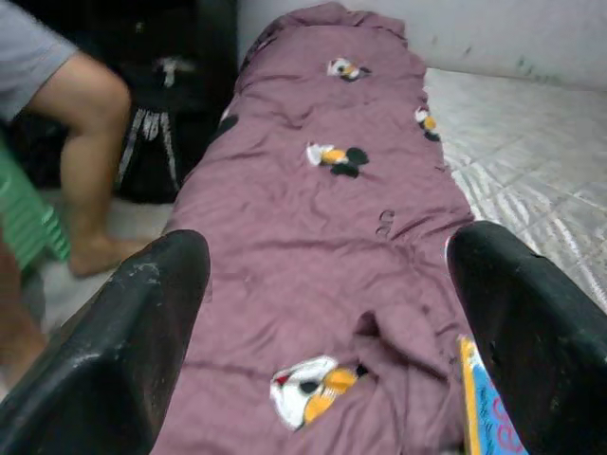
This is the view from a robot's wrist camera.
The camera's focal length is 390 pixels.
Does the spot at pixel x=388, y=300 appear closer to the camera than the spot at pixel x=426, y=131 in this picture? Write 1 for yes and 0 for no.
1
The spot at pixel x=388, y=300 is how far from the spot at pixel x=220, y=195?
11.9 inches.
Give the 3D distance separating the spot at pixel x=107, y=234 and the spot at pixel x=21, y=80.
15.2 inches.
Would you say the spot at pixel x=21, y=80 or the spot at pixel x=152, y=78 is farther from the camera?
The spot at pixel x=152, y=78.
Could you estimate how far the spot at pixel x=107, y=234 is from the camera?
37.6 inches.
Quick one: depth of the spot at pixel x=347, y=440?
12.6 inches.
